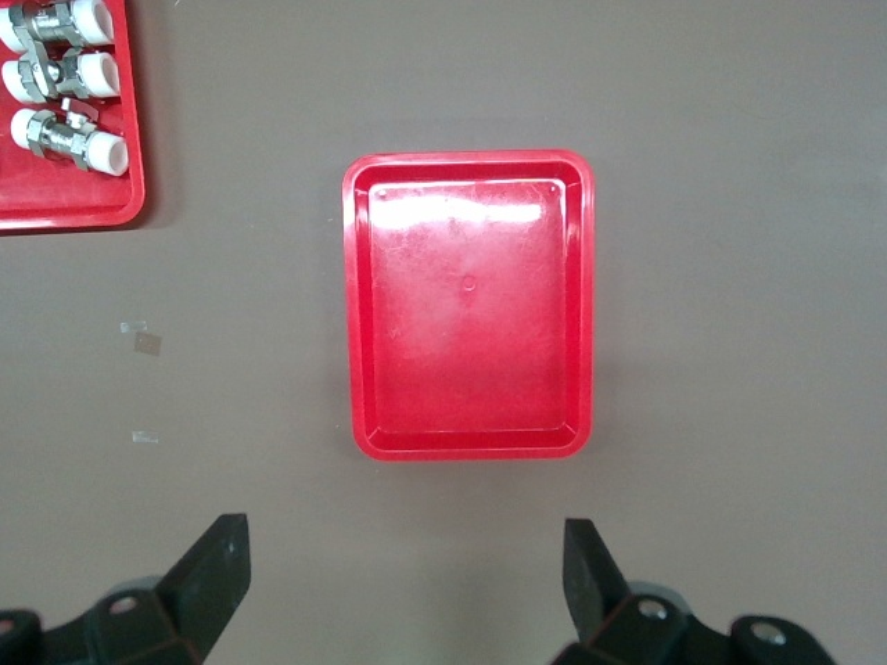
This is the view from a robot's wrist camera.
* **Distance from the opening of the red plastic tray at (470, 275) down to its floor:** 3.1 centimetres
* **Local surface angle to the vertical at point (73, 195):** 89°
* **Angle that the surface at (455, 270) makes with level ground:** 0°
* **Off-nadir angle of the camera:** 7°
